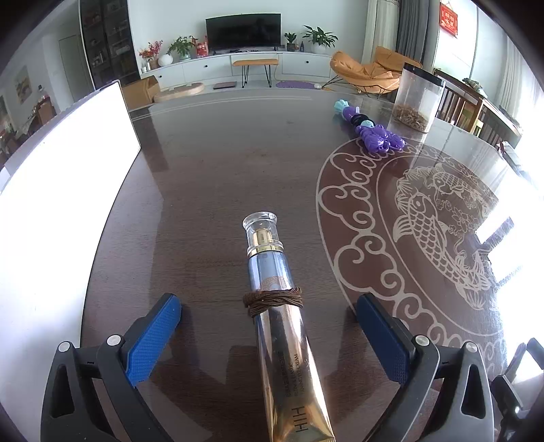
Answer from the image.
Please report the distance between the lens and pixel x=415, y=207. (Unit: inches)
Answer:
6.3
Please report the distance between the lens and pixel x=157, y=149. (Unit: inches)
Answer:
8.7
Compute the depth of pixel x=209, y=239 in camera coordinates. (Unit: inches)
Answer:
5.6
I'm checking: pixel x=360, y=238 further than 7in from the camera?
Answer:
No
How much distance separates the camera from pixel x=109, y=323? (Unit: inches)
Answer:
4.1
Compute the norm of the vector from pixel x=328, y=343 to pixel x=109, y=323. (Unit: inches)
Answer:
5.6
